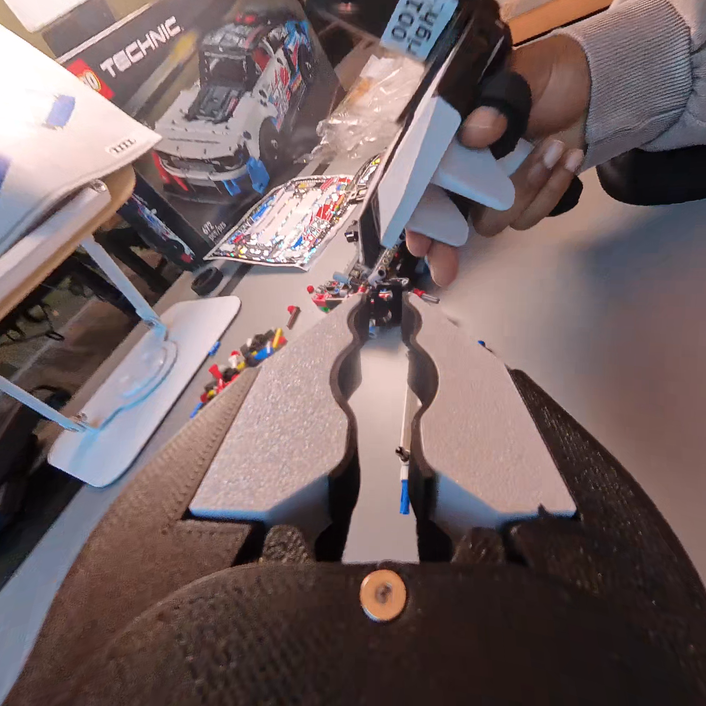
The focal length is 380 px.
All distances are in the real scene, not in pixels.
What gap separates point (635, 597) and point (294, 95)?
0.721 meters

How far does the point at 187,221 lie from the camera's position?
541 millimetres

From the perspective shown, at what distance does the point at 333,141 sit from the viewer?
557 mm

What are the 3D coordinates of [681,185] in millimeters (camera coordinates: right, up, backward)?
(209, 107, -219)

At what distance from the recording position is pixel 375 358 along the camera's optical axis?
0.942 ft

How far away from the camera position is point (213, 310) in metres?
0.468

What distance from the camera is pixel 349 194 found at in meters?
0.471

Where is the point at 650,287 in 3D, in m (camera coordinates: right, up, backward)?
(0.172, 0.039, -0.204)

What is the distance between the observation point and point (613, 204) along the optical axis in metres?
0.252

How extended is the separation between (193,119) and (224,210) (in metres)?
0.118

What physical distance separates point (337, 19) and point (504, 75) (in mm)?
110

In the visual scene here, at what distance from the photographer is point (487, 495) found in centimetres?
6.6

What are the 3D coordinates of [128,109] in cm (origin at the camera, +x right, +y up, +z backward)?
(-26.5, 29.4, -46.8)

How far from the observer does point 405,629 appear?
0.049 m

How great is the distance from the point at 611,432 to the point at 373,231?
147 millimetres

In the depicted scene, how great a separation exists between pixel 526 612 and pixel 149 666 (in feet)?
0.149

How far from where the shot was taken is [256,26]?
54.0 cm
